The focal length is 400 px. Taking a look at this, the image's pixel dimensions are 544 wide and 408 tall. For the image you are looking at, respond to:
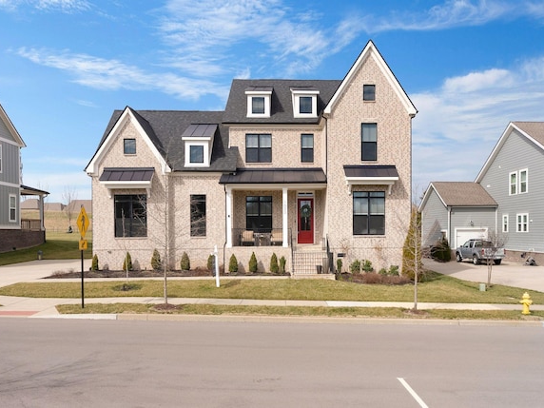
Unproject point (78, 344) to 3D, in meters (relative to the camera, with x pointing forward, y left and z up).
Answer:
(8.72, 4.28, -3.11)

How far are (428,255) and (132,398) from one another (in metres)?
17.5

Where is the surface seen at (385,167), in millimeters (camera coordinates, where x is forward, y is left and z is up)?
(20312, -5699, 1818)

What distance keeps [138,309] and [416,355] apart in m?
8.28

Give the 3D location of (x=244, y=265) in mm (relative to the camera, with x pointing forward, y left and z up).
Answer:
(20093, 1368, -3102)

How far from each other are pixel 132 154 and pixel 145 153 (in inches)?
25.7

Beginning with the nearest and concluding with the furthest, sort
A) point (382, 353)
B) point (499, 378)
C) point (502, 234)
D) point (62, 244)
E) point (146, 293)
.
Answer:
point (499, 378), point (382, 353), point (146, 293), point (502, 234), point (62, 244)

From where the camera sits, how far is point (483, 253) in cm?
2905

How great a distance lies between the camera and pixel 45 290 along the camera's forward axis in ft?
51.0

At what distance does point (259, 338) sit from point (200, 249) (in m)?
11.7

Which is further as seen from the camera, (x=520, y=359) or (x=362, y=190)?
(x=362, y=190)

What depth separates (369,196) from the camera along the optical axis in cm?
2041

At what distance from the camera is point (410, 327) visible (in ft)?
37.1

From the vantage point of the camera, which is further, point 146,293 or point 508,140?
point 508,140

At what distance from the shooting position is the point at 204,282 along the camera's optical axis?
17.0 metres

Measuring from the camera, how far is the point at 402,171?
2056 centimetres

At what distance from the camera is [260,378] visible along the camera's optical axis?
6.77 meters

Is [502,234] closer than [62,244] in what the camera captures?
Yes

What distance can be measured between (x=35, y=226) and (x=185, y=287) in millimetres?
30073

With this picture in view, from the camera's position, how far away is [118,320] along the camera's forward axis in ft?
38.7

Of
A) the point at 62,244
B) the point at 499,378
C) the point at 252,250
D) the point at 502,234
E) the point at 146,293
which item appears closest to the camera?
the point at 499,378

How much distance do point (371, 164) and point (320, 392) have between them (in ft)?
51.7

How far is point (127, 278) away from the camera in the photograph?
17452 millimetres
